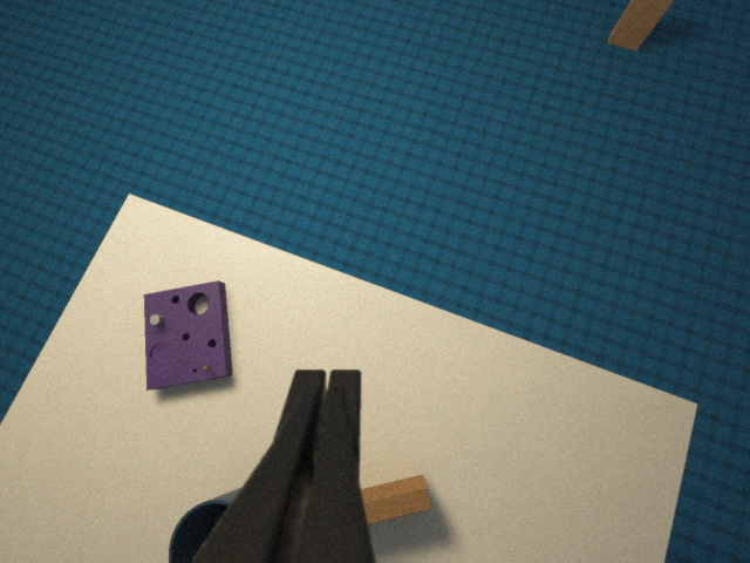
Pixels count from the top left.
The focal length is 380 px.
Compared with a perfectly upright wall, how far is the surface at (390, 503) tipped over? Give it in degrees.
89

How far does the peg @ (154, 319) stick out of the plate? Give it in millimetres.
12

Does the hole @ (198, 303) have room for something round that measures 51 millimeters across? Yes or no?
no

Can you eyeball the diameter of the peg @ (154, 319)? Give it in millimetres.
13

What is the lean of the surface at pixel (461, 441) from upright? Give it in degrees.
90

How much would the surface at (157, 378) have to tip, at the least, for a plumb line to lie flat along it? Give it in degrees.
90

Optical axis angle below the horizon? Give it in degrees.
76

